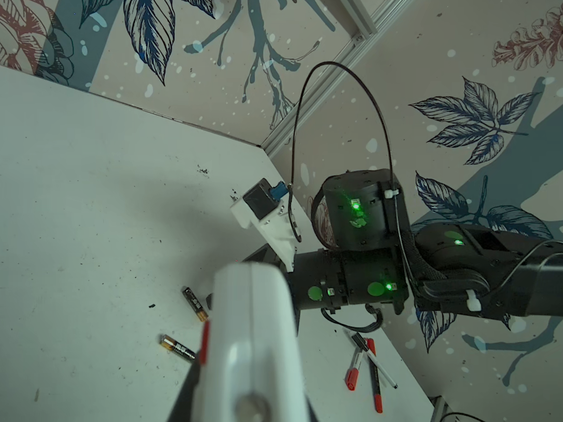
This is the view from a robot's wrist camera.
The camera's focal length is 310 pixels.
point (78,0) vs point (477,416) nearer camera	Point (78,0)
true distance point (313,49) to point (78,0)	0.548 m
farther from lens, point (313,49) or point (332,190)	Point (313,49)
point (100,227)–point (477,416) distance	0.807 m
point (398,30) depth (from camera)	0.798 m
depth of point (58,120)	0.395 m
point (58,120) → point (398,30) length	0.795 m
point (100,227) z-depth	0.349 m
